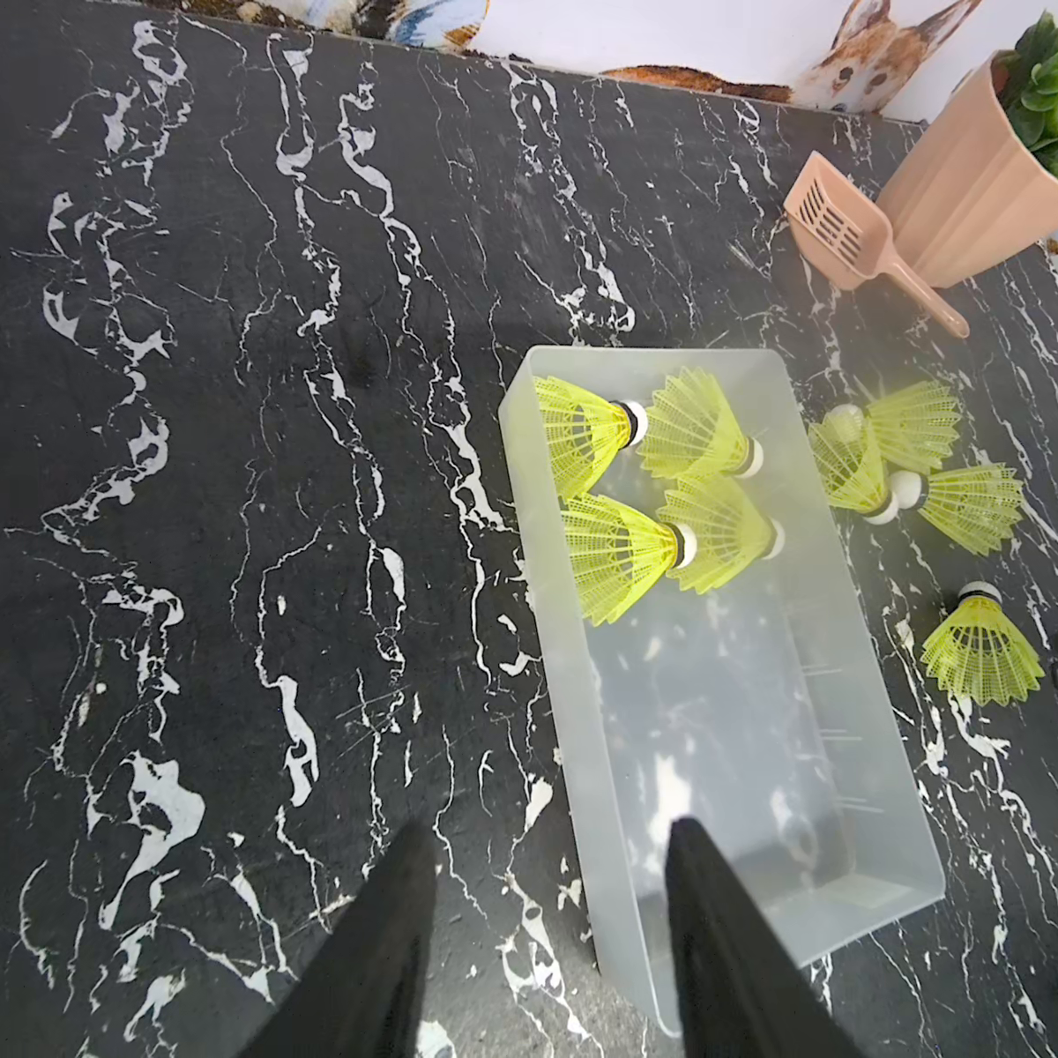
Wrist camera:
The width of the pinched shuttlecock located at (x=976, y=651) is 6 centimetres.
